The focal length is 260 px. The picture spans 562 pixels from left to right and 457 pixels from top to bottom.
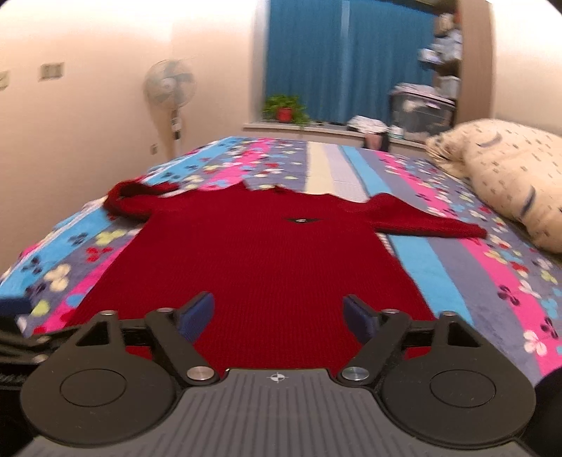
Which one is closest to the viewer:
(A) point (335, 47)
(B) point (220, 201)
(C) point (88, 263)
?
(C) point (88, 263)

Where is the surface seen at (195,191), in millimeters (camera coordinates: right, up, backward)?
(-225, 118, -682)

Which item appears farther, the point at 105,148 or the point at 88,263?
the point at 105,148

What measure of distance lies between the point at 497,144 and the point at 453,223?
0.683m

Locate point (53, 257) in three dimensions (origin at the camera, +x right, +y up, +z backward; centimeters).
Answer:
(-45.7, -4.5, -38.7)

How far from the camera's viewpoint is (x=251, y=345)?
28.5 centimetres

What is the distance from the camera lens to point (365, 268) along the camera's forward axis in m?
0.424

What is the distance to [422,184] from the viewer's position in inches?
40.44

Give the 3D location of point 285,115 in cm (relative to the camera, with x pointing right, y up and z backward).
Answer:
(5.6, 110.8, -226.6)

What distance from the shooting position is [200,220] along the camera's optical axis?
53.4 centimetres

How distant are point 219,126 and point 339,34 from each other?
1633 mm

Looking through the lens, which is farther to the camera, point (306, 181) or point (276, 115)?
point (276, 115)

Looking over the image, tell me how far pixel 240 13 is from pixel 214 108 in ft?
3.106

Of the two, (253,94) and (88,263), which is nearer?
(88,263)

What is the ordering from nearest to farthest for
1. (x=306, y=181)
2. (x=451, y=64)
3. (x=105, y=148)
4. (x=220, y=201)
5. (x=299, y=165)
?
1. (x=220, y=201)
2. (x=306, y=181)
3. (x=299, y=165)
4. (x=105, y=148)
5. (x=451, y=64)

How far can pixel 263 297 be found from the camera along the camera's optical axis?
35.9 centimetres

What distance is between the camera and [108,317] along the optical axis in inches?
3.06

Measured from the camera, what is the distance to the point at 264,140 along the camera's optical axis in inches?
64.37

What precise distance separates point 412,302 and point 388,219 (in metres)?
0.298

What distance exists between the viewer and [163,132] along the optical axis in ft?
6.894

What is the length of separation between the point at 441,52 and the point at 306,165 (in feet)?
7.655

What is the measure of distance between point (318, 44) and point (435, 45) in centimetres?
130.2

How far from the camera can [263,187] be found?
806 millimetres
